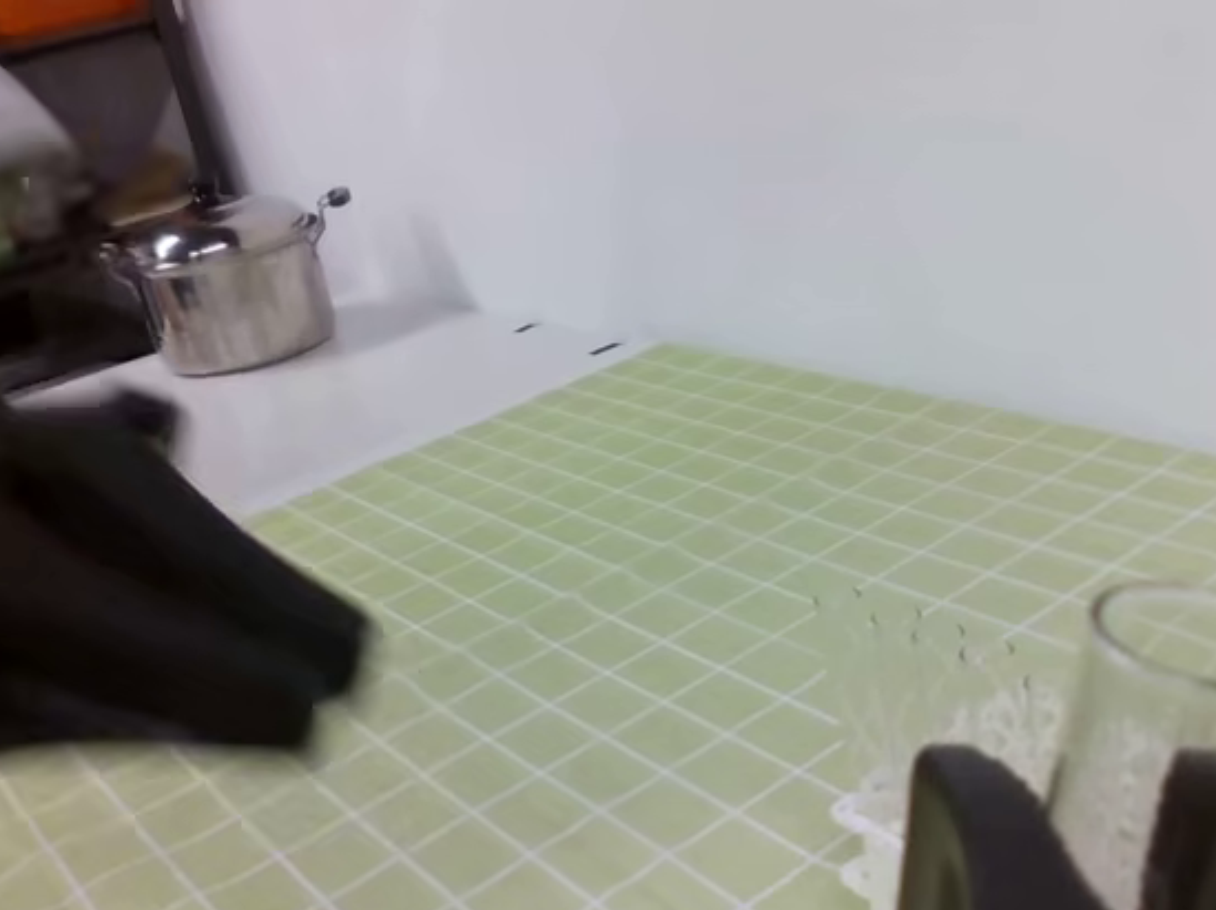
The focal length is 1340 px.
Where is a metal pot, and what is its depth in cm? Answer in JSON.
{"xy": [229, 275], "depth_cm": 139.7}
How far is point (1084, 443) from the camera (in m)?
0.876
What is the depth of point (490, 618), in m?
0.797
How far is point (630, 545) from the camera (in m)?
0.855
